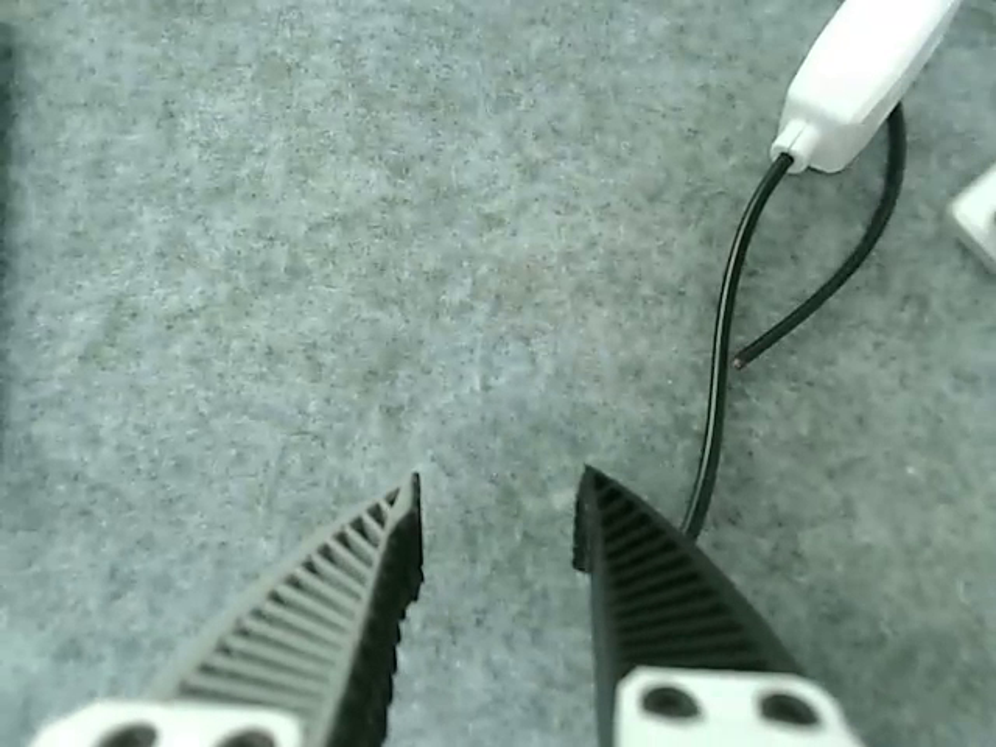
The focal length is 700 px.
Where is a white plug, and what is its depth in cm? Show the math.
Location: (876, 45)
Endpoints: (815, 44), (899, 101)
Size in the image = √((899 - 815)² + (101 - 44)²) = 102 px
Actual size ≈ 2.2 cm
Distance from the camera = focal length × actual size / size in the image = 700 × 2.2 / 102 = 15.1 cm
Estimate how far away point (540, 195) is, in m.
0.168
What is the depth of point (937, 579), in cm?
14.6
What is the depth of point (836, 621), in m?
0.145
